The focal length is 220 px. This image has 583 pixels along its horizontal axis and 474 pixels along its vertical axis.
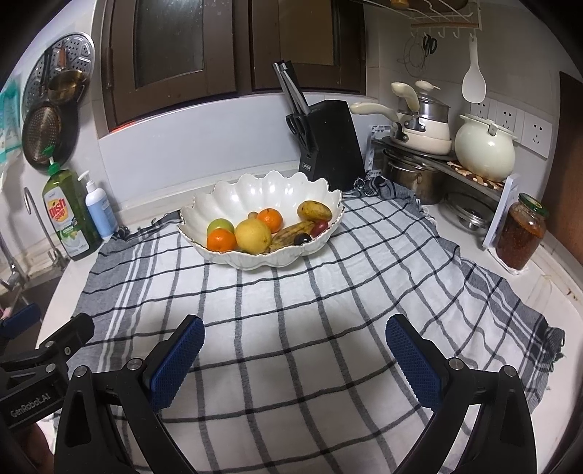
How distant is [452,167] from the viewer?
0.378 meters

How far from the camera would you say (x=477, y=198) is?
1.473ft

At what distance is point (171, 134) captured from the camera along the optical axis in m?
0.421

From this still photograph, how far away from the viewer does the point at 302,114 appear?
0.411 m

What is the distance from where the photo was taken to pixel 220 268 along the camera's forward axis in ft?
1.135

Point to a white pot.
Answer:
(484, 150)

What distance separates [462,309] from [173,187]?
655mm

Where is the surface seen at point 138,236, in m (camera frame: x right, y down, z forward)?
(-0.348, -0.033, 0.413)

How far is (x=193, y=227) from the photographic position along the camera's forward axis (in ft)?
1.202

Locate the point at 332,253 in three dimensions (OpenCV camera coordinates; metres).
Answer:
(0.062, 0.005, 0.366)

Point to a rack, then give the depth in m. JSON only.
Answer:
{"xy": [469, 177], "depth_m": 0.339}

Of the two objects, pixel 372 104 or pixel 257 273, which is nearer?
pixel 257 273

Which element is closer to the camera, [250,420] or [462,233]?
[250,420]

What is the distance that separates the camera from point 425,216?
454mm

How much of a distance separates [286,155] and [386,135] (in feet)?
0.968

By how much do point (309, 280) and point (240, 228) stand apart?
0.422ft

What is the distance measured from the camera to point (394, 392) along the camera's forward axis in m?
0.185

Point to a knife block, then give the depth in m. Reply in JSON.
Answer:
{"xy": [329, 139], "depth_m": 0.447}

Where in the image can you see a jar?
[521,233]

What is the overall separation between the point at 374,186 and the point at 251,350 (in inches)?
17.79

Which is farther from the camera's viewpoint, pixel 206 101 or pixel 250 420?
pixel 206 101
